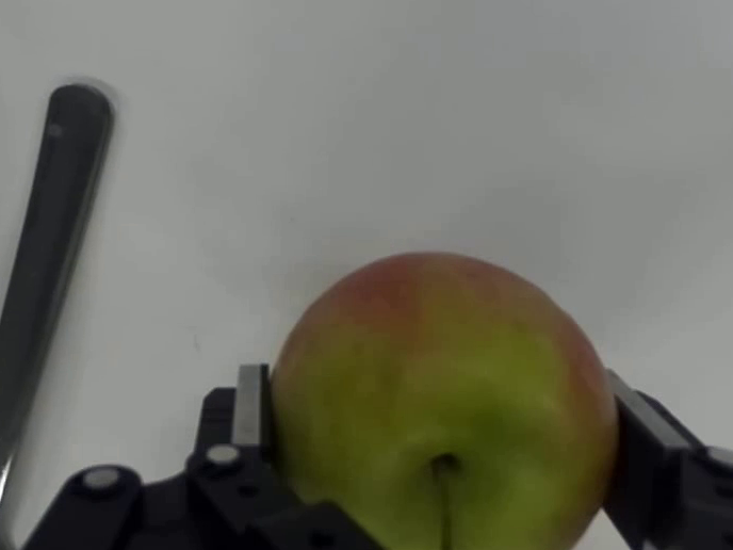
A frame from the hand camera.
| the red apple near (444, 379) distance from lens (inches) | 5.1 |
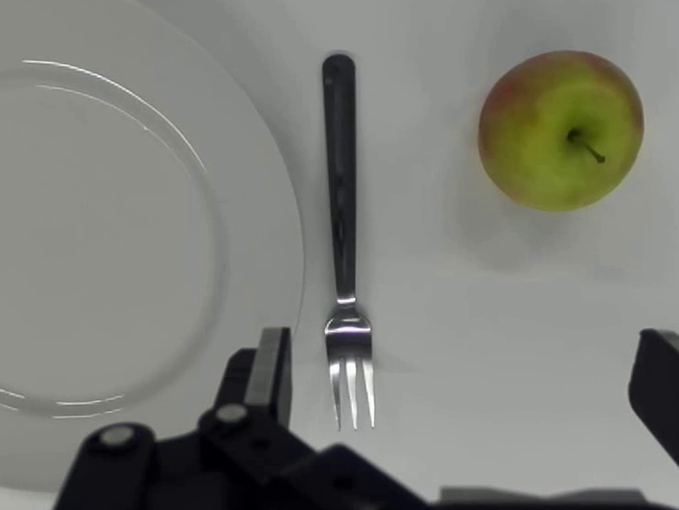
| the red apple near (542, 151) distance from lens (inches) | 10.1 |
